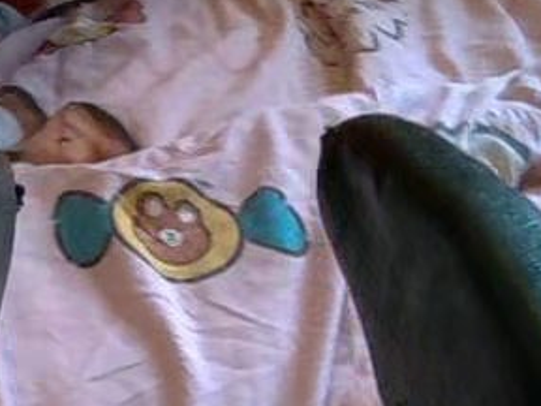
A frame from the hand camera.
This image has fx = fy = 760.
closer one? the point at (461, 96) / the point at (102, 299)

That's the point at (102, 299).

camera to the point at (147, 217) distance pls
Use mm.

It's roughly 434 mm from the lens.

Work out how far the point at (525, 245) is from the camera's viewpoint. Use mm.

Roughly 69 mm from the viewpoint.

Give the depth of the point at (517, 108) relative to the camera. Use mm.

It's about 578 mm away.

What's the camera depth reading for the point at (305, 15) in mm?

Roughly 684 mm from the viewpoint.

